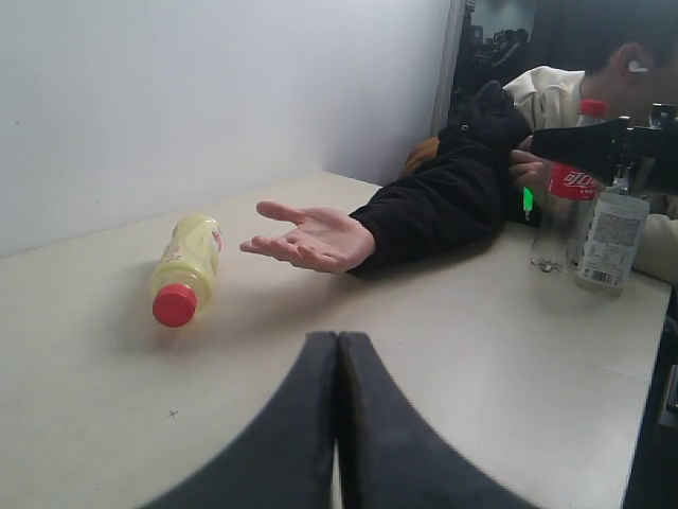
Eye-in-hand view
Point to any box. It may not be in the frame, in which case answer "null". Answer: null
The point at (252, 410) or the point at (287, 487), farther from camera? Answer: the point at (252, 410)
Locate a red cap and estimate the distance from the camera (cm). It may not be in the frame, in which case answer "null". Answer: (175, 305), 51.4 cm
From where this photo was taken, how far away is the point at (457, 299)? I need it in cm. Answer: about 64.5 cm
